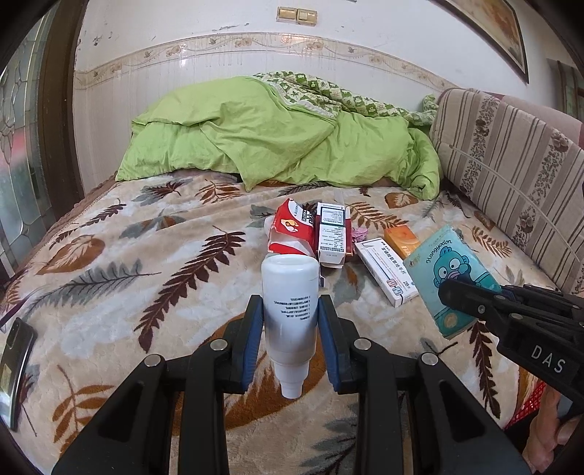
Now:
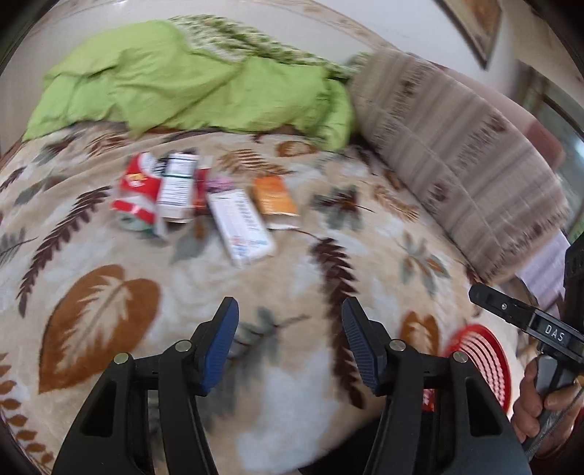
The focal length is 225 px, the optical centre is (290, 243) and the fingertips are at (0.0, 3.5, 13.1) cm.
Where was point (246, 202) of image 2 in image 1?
[390, 249]
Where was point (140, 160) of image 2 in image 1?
[289, 207]
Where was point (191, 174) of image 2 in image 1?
[342, 222]
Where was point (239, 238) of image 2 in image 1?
[395, 281]
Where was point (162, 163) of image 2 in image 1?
[308, 212]
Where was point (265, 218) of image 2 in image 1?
[406, 263]
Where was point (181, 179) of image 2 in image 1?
[337, 227]
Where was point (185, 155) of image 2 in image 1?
[333, 205]
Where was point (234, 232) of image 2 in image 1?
[389, 275]
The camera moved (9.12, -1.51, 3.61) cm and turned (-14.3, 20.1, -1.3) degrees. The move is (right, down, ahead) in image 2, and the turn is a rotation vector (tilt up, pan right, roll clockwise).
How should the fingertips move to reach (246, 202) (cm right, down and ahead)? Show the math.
In image 1: (390, 249)
Lens distortion: too large to triangulate
Estimated depth: about 29.5 cm
Right of the camera: about -5.9 cm
Down from the camera: about -5.5 cm
Offset = (right, down, depth) - fingertips = (-5.9, -5.5, 29.5) - (0.0, 3.5, 13.1) = (-5.9, -9.0, 16.4) cm
Would the fingertips close on that exact spot? no
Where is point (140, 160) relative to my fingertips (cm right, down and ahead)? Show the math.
In image 1: (289, 207)
Lens distortion: too large to triangulate
Estimated depth: about 22.7 cm
Right of the camera: about -19.4 cm
Down from the camera: about -10.6 cm
Offset = (right, down, depth) - fingertips = (-19.4, -10.6, 22.7) - (0.0, 3.5, 13.1) = (-19.4, -14.1, 9.6) cm
Would the fingertips close on that exact spot? no
